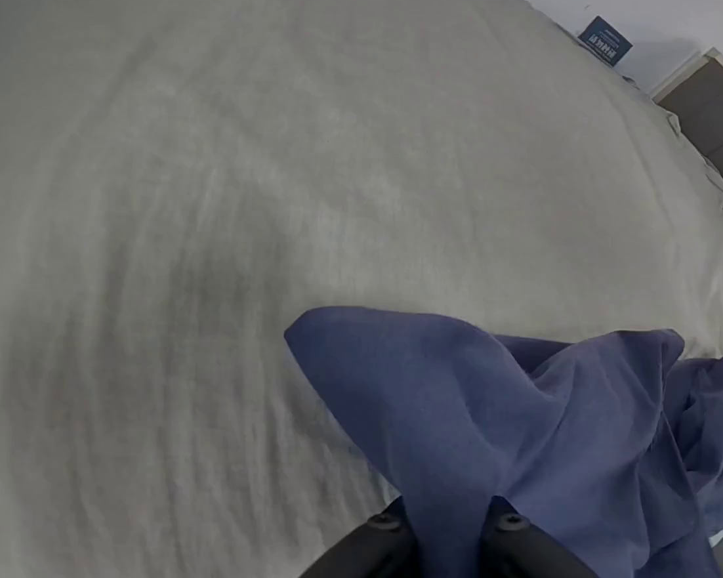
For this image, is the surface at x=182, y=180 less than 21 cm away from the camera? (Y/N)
Y

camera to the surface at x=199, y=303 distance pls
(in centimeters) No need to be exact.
13 cm

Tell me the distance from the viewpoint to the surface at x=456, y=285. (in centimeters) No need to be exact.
18 cm

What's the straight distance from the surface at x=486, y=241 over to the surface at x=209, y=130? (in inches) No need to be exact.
6 in

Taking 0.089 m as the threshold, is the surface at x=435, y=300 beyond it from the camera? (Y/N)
Y

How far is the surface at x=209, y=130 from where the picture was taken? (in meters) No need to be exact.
0.17 m

